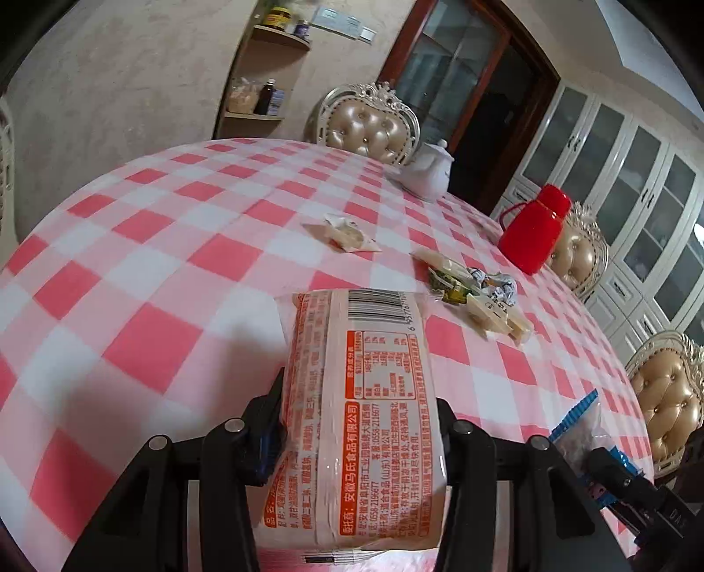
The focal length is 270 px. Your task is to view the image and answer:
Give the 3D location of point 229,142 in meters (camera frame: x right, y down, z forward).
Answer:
(-0.272, -0.371, 0.503)

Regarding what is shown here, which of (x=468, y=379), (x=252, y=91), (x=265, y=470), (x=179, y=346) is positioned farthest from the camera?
(x=252, y=91)

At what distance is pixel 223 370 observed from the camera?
0.489ft

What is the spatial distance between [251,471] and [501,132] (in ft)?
9.313

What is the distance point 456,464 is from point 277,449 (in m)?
0.055

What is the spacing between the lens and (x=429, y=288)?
309 mm

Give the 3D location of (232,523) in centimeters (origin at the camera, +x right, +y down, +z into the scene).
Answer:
(-2.5, 4.7, 4.0)

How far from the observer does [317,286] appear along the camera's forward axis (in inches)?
9.45

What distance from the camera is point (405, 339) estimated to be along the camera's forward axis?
100mm

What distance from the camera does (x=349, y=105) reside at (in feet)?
3.395

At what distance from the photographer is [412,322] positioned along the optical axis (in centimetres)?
10.8

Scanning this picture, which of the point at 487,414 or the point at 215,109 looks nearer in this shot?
the point at 487,414

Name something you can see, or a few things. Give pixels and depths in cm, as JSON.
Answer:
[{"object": "small pale packet", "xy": [347, 235], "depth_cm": 30.2}, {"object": "red flask", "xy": [530, 231], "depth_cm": 52.0}, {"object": "checked worktop", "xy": [145, 273], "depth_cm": 17.4}, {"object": "orange-printed snack packet", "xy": [359, 404], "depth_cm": 7.9}, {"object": "white teapot", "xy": [424, 174], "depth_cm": 56.5}]

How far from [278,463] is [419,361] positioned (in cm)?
5.9

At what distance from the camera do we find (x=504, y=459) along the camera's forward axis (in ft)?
0.201

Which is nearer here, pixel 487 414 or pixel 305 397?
pixel 305 397

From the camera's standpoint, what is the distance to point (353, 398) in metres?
0.081

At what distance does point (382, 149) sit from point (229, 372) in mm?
1314
